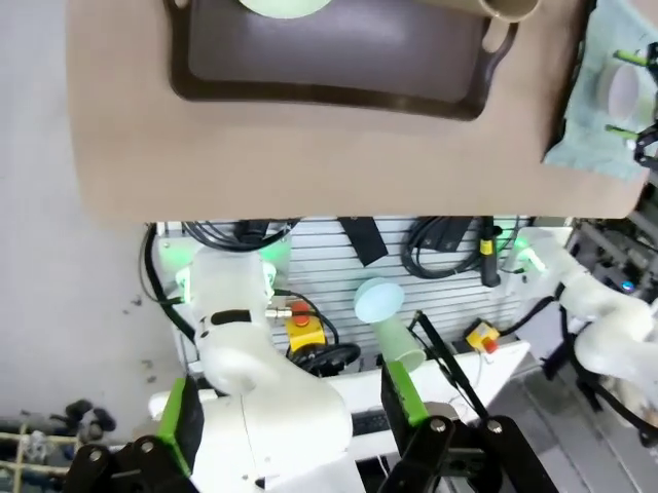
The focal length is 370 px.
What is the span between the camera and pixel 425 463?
81 millimetres

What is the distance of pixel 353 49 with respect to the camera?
38.1 cm

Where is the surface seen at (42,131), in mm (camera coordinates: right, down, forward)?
(-1003, -442, 1029)

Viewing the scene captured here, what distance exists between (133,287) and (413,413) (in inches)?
65.30

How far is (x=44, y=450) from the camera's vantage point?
1.749m

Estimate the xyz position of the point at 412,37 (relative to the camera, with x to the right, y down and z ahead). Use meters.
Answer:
(0.110, -0.259, 0.385)

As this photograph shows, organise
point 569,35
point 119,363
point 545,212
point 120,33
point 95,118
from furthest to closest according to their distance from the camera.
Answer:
point 119,363
point 545,212
point 569,35
point 95,118
point 120,33

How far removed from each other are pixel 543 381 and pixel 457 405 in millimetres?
2944

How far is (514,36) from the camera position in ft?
1.228

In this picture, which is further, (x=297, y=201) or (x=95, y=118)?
(x=297, y=201)

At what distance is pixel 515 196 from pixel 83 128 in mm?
659

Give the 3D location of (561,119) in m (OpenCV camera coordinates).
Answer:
(0.403, -0.226, 0.505)

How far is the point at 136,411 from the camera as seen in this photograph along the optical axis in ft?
6.651

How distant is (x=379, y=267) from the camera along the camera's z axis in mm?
796

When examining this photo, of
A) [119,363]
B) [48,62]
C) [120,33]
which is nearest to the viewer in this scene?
[120,33]

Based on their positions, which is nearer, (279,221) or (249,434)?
(249,434)

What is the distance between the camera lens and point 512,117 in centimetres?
49.2

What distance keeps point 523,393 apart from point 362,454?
9.470 feet

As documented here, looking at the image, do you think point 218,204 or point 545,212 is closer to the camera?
point 218,204

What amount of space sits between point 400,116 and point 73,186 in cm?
127.6

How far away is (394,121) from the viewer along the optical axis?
1.483 ft

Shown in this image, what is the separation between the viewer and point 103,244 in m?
1.362

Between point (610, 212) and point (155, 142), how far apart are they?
3.107 feet
